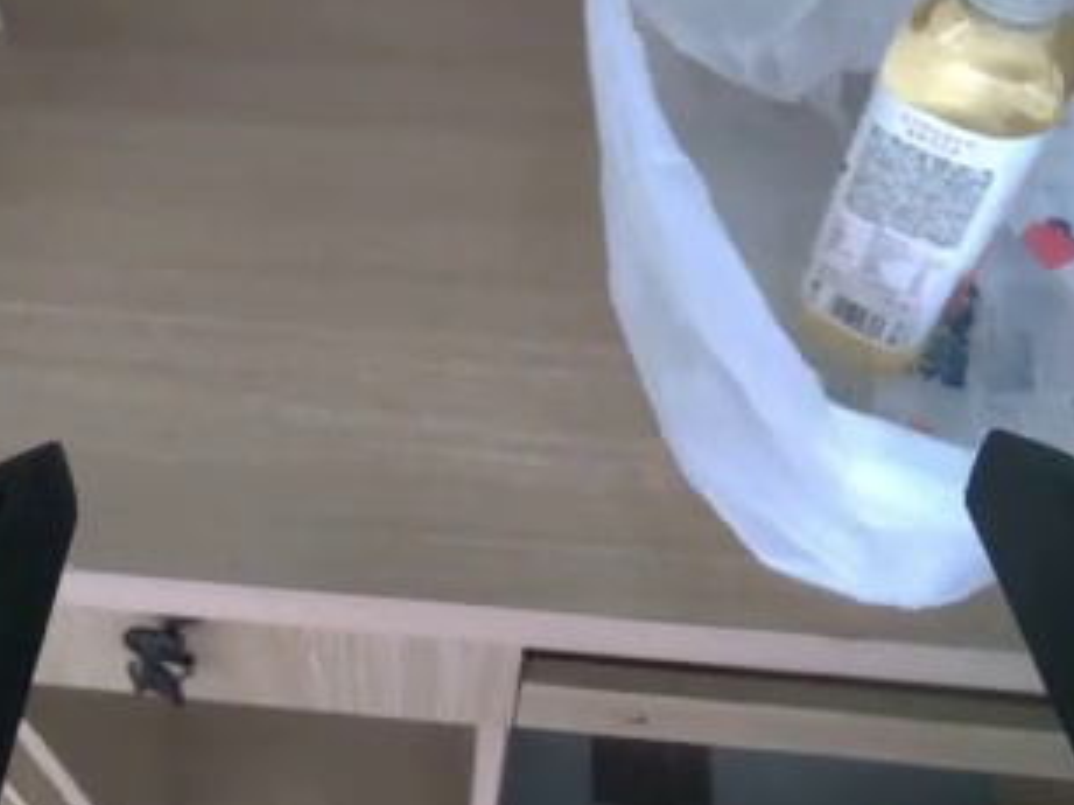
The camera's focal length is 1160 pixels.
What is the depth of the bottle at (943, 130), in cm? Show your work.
Real size: about 6.0 cm
Edges: (876, 90), (1022, 179)
Size in the image = sqrt((1022 - 876)^2 + (179 - 90)^2) = 171 px
Distance = focal length * real size / size in the image = 1160 * 6.0 / 171 = 40.7 cm
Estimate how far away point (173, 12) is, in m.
0.635
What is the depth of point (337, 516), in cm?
45.2
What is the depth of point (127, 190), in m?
0.553
